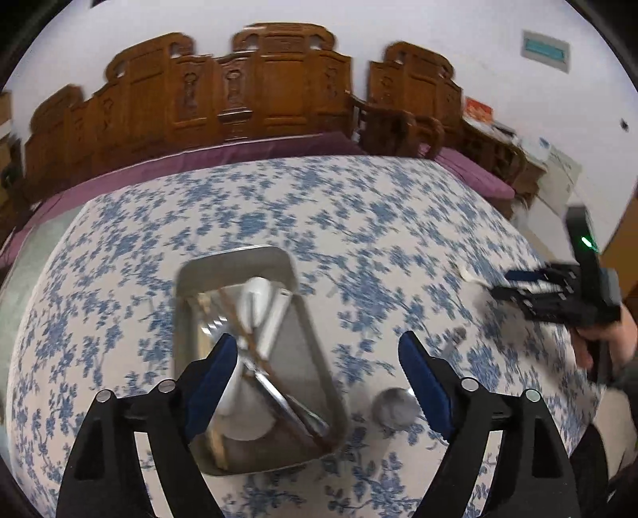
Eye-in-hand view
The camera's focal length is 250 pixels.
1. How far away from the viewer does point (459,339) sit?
Maybe 252 mm.
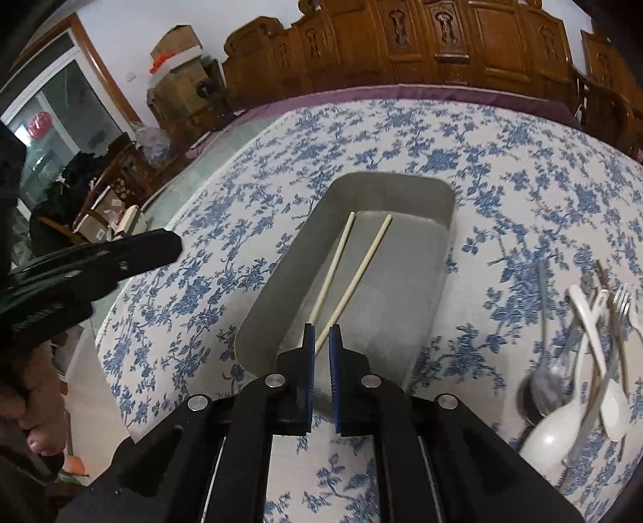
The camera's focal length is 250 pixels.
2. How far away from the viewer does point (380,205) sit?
Maybe 256 mm.
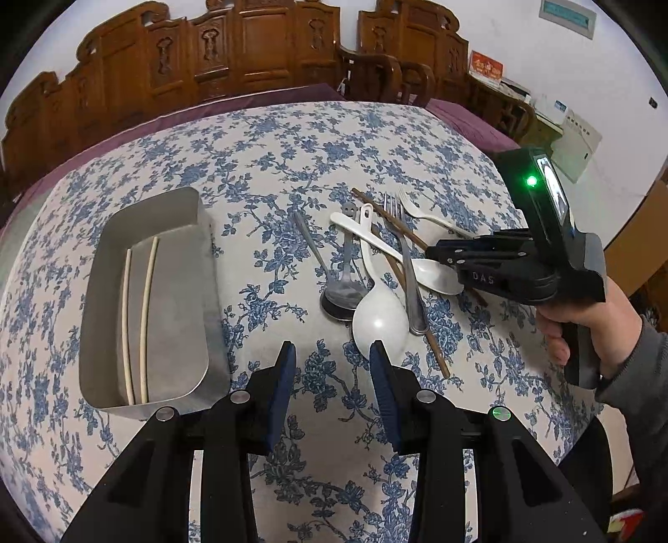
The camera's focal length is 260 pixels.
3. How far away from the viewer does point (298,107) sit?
Maybe 494 mm.
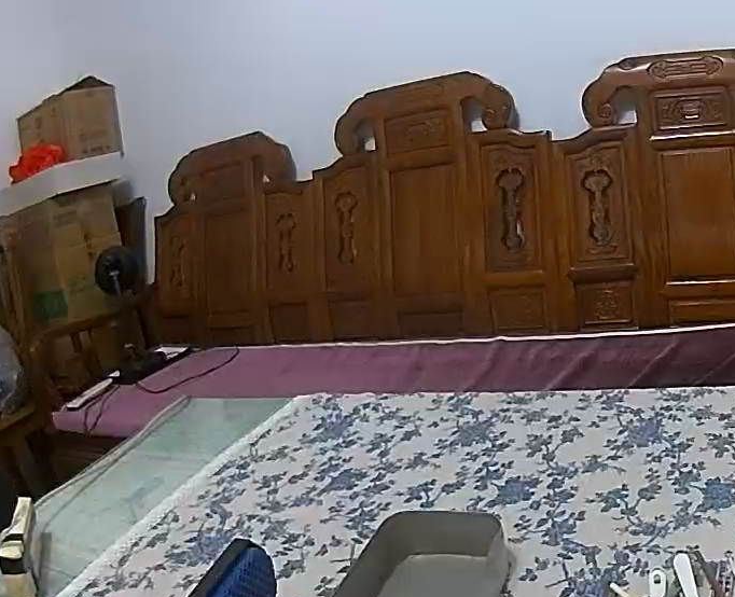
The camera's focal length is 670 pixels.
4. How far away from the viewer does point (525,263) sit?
Maybe 1617 mm.
